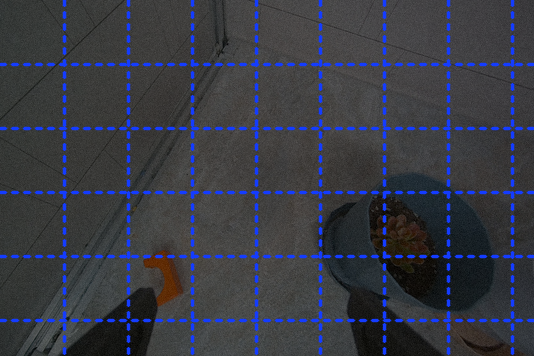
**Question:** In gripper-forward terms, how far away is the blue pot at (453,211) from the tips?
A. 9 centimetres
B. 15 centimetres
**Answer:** B. 15 centimetres

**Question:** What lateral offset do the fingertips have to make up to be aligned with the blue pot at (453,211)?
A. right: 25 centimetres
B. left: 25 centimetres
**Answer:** A. right: 25 centimetres

